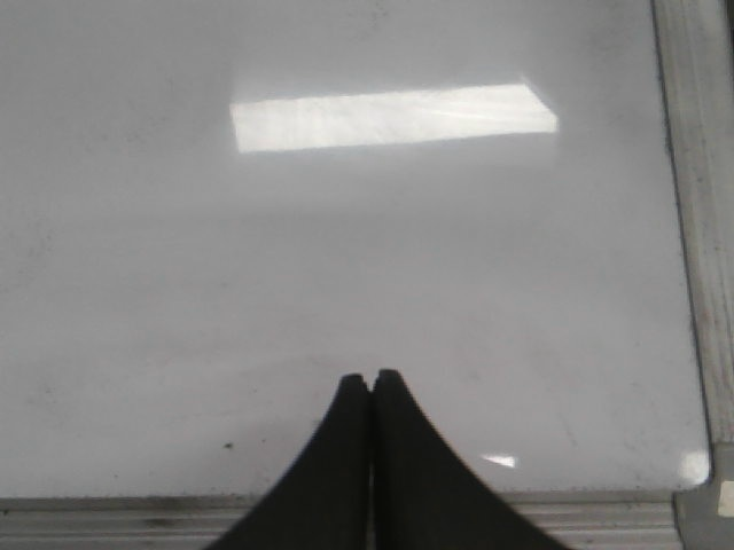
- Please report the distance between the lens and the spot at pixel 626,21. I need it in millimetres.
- 168 millimetres
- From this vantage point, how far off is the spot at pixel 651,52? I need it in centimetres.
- 16.7 centimetres
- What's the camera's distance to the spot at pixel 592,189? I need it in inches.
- 6.3 inches
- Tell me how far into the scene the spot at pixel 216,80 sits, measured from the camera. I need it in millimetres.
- 167 millimetres
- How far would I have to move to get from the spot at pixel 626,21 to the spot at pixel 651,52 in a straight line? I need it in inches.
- 0.5 inches
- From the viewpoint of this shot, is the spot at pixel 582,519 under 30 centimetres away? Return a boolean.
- true
